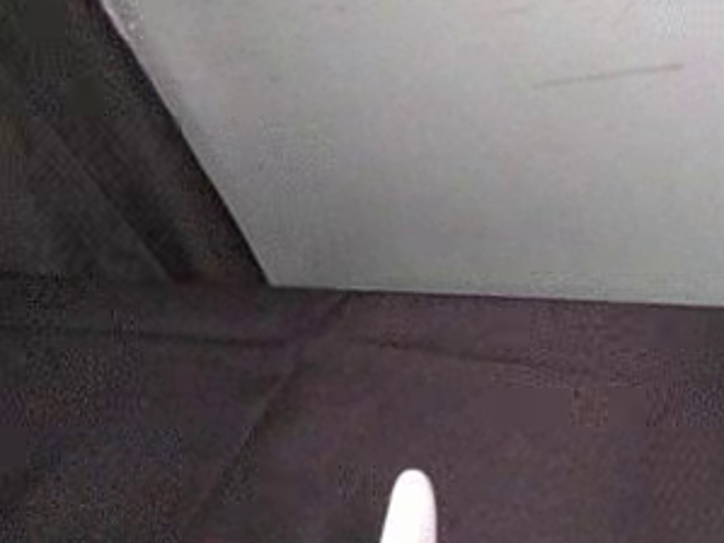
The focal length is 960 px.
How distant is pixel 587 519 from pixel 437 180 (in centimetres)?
53.7

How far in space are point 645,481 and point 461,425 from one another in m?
0.087

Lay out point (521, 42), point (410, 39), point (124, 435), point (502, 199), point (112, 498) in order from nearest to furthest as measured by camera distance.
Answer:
1. point (112, 498)
2. point (124, 435)
3. point (521, 42)
4. point (410, 39)
5. point (502, 199)

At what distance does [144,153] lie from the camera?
95.5 cm

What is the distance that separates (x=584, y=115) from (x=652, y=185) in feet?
0.263

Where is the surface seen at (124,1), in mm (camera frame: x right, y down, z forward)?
(-229, -261, 905)

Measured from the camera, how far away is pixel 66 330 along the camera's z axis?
632mm

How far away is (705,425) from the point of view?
0.372 meters

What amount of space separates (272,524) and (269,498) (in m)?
0.016

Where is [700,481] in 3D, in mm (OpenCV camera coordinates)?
(124, 77, 356)

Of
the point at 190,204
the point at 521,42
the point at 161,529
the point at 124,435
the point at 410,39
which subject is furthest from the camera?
the point at 190,204

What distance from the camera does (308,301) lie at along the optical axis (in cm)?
54.0

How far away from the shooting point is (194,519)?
44.9cm

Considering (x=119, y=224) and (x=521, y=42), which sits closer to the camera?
(x=521, y=42)

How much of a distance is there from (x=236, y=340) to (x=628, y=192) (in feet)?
1.277

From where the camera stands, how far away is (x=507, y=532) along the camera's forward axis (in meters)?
0.375

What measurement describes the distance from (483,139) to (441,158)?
0.050m

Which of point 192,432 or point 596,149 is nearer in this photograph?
point 192,432

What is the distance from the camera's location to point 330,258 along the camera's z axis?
1028mm

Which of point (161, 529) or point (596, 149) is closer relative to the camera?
point (161, 529)

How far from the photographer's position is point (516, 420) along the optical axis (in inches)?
16.24

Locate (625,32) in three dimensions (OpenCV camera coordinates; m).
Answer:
(0.189, -0.172, 0.684)

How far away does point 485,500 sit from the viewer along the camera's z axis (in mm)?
390
